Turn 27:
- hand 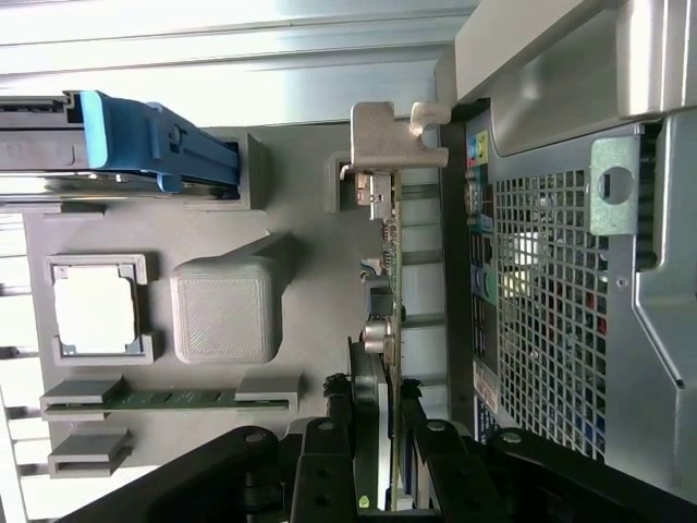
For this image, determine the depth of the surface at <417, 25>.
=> ~244 millimetres
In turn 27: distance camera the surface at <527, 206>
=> ~169 millimetres
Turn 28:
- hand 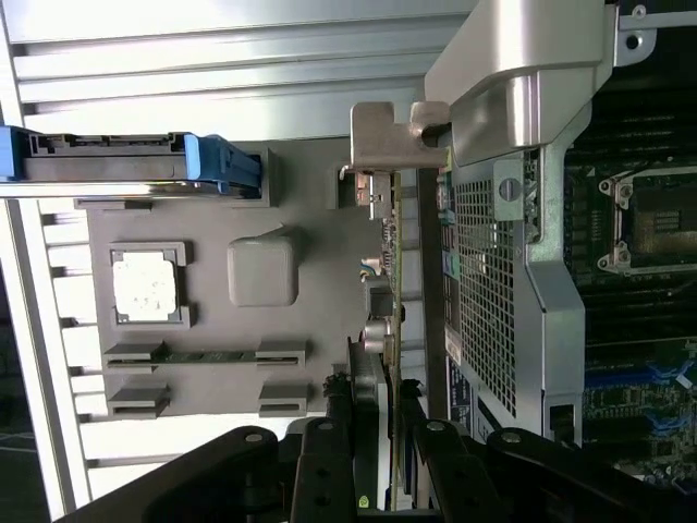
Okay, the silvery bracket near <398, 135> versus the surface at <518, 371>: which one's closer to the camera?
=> the silvery bracket near <398, 135>
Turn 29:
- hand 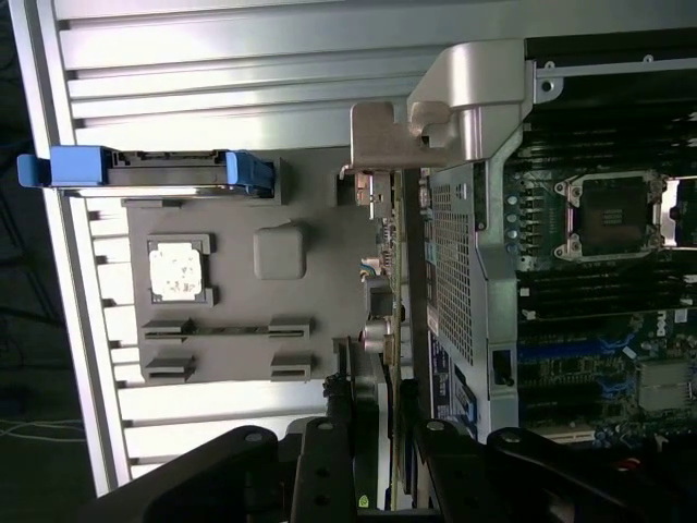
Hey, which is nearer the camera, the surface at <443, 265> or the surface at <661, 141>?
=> the surface at <443, 265>
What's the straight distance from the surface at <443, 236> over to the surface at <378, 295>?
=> ~164 millimetres
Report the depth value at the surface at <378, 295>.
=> ~155 millimetres
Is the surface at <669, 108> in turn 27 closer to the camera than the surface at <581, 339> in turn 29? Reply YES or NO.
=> YES
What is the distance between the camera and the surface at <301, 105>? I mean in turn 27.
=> ~250 millimetres
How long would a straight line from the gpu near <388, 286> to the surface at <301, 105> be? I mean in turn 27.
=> ~146 millimetres
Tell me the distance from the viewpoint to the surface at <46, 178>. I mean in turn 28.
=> ~165 millimetres
